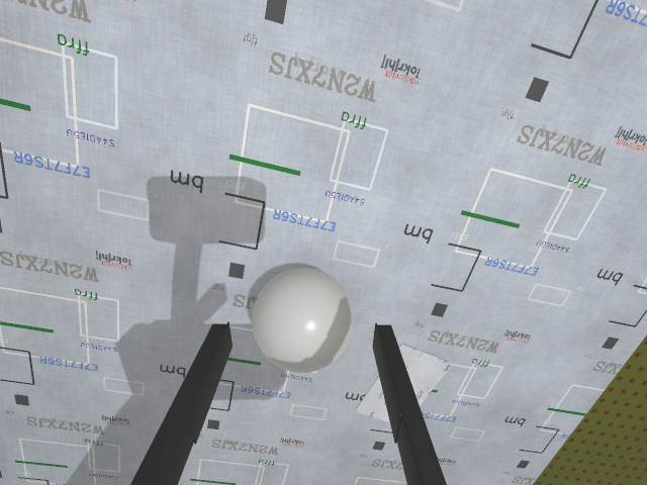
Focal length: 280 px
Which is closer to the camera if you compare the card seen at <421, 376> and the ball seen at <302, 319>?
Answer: The ball
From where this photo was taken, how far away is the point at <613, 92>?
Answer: About 17.5 cm
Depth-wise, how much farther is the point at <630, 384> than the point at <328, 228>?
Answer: About 90.4 cm
